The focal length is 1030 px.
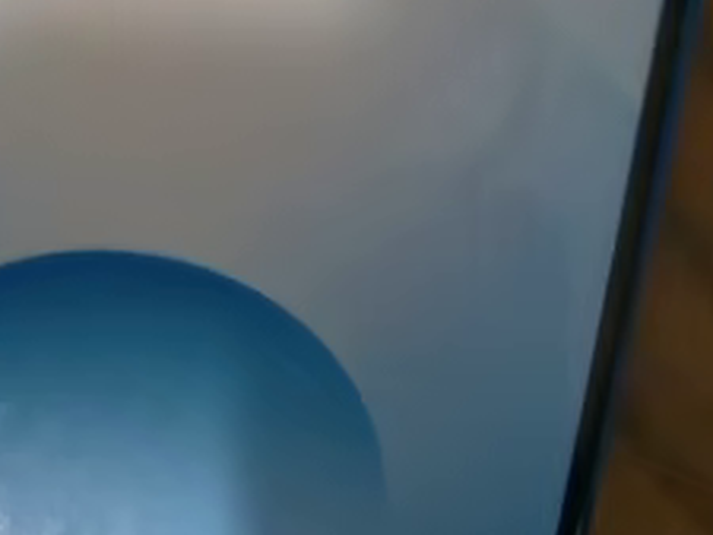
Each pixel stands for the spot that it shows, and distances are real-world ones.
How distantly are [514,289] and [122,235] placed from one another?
0.028 meters

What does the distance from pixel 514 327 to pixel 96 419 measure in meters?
0.031

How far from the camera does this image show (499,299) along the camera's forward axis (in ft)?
0.256

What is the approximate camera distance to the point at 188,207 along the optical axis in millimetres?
71

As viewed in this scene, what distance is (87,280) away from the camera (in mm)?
71

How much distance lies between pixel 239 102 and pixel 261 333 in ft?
0.055

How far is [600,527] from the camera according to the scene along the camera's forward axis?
98 millimetres

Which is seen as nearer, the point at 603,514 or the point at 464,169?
the point at 464,169

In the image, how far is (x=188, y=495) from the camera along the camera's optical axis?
3.06 inches

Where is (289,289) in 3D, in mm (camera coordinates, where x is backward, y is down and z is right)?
(-74, 2, -5)

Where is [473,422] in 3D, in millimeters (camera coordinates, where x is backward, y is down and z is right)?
(-81, 12, 8)

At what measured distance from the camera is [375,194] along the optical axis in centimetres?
7.3

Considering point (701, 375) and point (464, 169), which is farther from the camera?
point (701, 375)

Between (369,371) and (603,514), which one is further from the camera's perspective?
(603,514)

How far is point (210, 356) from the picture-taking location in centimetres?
7.5

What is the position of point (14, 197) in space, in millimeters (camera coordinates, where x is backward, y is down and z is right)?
(-68, -5, -23)

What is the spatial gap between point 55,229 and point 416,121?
2.5cm

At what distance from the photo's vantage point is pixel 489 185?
0.246 ft

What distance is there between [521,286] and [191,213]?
24 mm

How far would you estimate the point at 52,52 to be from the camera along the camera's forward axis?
65 mm

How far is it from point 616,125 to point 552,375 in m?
0.019
